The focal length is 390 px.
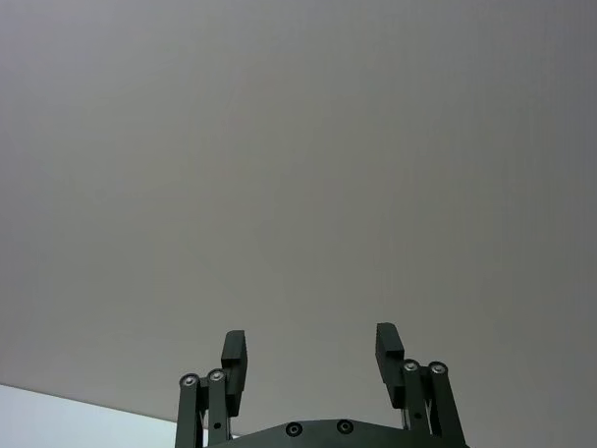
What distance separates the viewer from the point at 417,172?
0.928 feet

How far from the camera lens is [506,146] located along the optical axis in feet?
0.837

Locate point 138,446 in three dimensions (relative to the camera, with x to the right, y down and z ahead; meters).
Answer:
(-0.185, 0.258, 0.445)

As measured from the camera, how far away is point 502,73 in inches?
9.63

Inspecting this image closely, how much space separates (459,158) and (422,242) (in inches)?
2.66

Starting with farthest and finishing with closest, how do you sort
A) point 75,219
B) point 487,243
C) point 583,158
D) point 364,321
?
point 75,219
point 364,321
point 487,243
point 583,158

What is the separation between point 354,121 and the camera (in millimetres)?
291

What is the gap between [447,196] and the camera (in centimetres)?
27.9

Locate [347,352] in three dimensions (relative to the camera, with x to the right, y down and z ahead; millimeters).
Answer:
(45, 117, 352)

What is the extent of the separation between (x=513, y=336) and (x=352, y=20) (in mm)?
262

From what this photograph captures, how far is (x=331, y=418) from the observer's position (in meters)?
0.381

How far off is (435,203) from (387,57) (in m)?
0.110

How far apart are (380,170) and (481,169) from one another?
0.231 ft

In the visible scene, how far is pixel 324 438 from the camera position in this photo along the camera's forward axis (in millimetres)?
95

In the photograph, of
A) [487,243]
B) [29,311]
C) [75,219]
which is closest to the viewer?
[487,243]

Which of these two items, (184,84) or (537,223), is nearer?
(537,223)

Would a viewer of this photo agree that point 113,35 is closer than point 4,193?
Yes

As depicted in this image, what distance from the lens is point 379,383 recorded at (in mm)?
347

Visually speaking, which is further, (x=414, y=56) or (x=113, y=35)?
(x=113, y=35)

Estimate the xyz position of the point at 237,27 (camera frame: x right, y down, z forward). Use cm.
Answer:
(-4.9, -15.8, 31.1)

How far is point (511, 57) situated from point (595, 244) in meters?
0.133

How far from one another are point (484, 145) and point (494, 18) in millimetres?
79

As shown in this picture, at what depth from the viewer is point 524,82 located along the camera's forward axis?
24.1 cm
